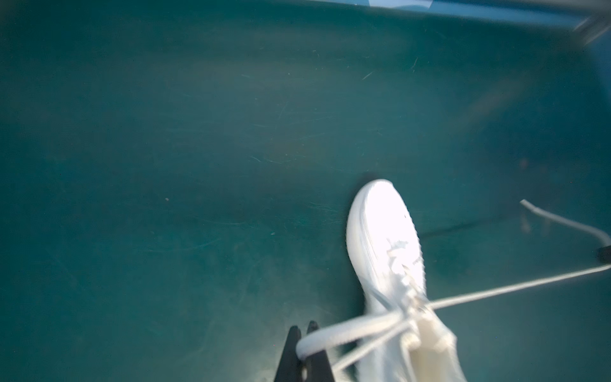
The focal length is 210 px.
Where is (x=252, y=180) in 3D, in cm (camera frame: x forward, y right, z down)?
(26.5, -6.0, -3.3)

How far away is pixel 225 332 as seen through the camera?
228 mm

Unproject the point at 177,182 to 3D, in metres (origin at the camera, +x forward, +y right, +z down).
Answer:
(0.247, -0.144, -0.028)

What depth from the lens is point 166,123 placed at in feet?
0.847

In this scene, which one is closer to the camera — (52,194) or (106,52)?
(52,194)

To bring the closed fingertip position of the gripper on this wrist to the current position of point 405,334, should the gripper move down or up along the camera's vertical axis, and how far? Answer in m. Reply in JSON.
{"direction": "down", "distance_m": 0.057}

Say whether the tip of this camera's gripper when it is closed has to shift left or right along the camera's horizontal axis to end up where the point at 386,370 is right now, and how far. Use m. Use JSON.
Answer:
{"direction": "right", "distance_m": 0.077}

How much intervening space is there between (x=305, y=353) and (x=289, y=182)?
21.3cm

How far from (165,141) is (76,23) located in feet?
0.579

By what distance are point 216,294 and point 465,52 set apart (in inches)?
21.70

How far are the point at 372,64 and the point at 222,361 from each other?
16.83 inches

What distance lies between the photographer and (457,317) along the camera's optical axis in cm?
28.4

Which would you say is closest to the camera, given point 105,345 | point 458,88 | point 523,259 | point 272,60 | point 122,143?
point 105,345

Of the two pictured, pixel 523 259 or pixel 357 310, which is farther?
pixel 523 259

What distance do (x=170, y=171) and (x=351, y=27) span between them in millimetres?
345

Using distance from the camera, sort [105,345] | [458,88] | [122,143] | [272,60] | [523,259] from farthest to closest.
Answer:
[458,88]
[523,259]
[272,60]
[122,143]
[105,345]

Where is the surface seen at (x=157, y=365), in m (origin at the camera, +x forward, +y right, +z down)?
(0.210, -0.142, 0.144)

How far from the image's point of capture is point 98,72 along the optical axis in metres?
0.255

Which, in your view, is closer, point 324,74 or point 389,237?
point 389,237

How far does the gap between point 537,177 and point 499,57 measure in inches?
8.86

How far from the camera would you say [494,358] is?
0.283 meters

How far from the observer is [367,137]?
311 millimetres

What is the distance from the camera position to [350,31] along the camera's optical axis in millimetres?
345

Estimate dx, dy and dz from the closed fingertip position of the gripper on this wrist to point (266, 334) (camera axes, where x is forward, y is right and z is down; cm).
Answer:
(14.1, -3.7, 7.8)

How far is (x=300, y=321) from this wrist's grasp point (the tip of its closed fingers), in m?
0.166

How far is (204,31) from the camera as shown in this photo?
0.960ft

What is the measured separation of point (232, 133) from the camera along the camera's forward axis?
0.272m
